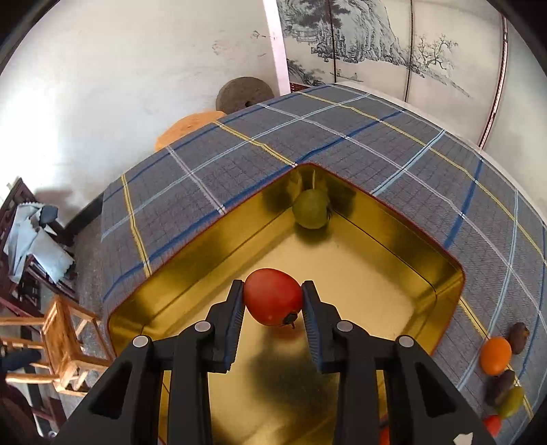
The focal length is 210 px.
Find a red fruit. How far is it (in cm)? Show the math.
Location: (272, 295)
Endpoints: (243, 297), (302, 297)
Size in pixels = 302 - 243 = 59 px
Real size: about 3.0 cm
Distance = focal length * real size / size in pixels = 210 * 3.0 / 59 = 10.7 cm
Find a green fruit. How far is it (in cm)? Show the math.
Location: (310, 207)
Endpoints: (311, 189), (311, 228)
Size in pixels = 228 - 189 = 39 px
Real size: about 3.6 cm
Distance = focal length * real size / size in pixels = 210 * 3.6 / 39 = 19.4 cm
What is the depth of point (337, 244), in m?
0.191
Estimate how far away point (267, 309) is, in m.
0.096
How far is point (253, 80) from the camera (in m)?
1.264
